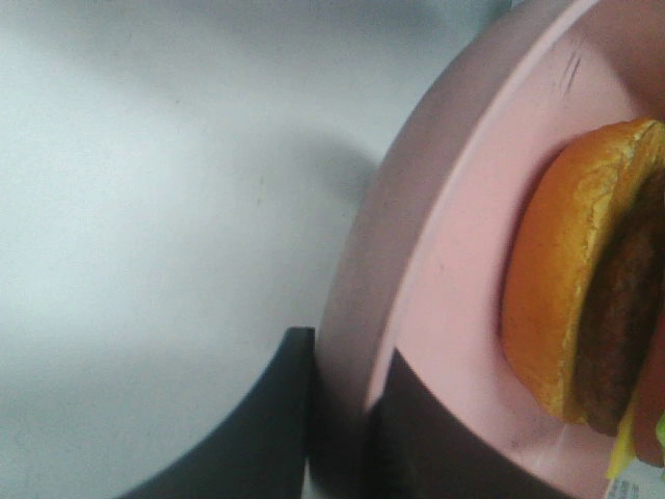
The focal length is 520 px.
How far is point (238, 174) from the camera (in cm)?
23.5
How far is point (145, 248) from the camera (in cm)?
20.8
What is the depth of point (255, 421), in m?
0.078
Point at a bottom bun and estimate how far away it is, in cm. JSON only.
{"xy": [561, 281], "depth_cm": 14.4}
